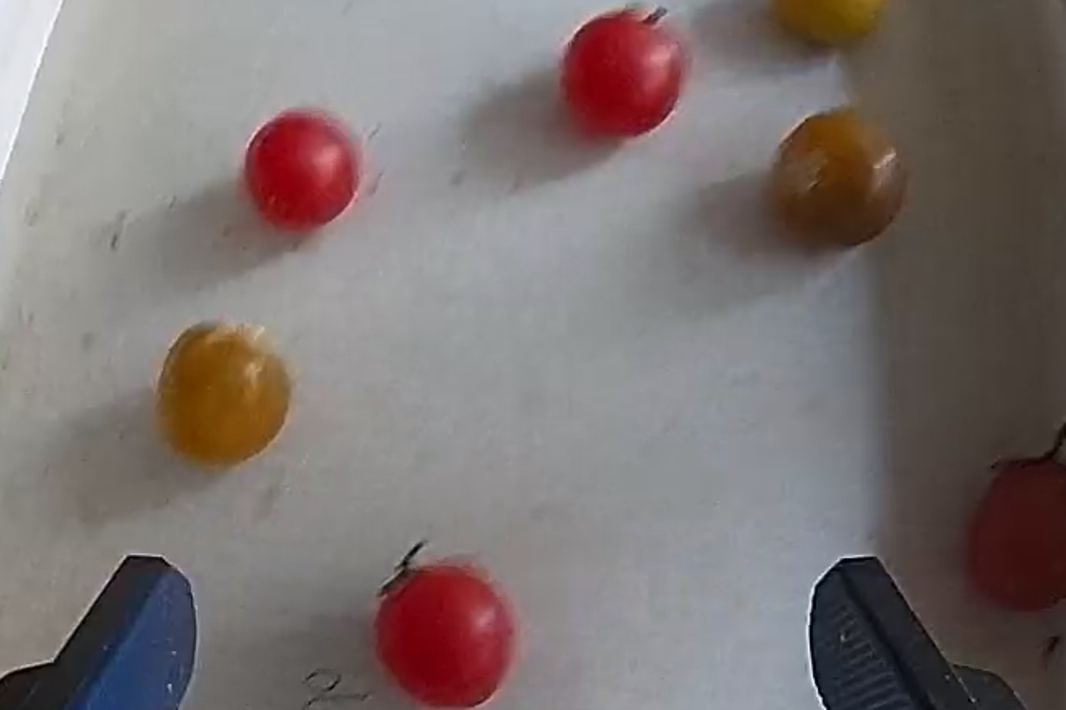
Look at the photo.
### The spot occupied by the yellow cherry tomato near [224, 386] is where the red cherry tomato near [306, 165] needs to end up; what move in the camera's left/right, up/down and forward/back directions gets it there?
1.0 centimeters to the left, then 3.5 centimeters down, then 1.5 centimeters back.

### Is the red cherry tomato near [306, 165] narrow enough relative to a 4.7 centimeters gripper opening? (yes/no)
Yes.

